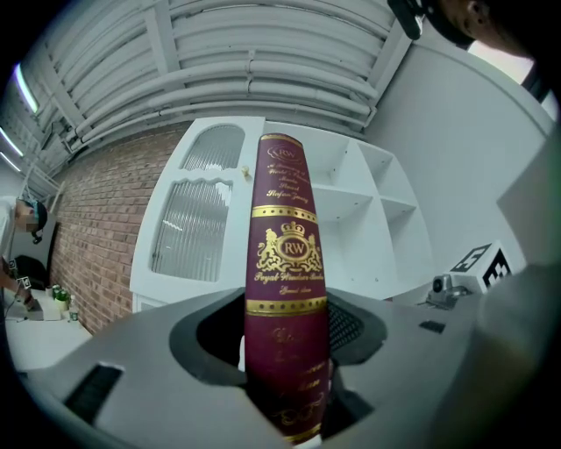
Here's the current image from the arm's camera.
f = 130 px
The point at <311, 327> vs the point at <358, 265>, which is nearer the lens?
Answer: point at <311, 327>
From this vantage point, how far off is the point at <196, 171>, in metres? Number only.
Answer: 0.316
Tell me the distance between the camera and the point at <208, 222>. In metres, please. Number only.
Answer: 0.281
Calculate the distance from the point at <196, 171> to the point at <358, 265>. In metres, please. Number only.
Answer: 0.624
